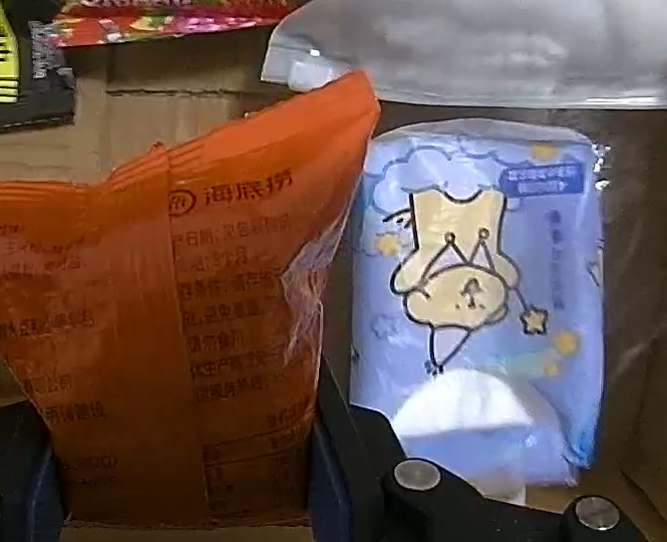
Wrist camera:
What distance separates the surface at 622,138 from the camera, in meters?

That's 0.190 meters.

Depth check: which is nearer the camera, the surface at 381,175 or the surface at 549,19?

Going with the surface at 549,19.

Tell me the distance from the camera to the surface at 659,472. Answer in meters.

About 0.177 meters.

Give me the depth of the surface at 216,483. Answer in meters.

Around 0.093 meters.

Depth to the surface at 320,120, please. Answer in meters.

I'd estimate 0.091 meters.

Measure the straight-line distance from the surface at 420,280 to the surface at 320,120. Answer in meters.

Best guess: 0.086 meters.

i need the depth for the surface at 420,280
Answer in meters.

0.169 meters, roughly.

